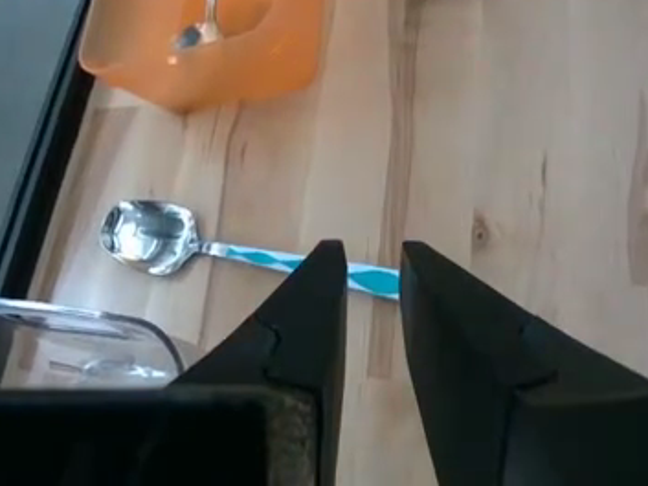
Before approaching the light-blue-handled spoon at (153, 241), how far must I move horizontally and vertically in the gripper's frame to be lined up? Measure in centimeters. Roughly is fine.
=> Left 10 cm, down 10 cm.
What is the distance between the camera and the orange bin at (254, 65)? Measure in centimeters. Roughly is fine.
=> 32 cm.
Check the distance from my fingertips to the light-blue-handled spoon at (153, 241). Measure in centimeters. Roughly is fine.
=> 24 cm.
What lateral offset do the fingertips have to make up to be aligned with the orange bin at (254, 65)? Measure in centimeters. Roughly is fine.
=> Left 5 cm.
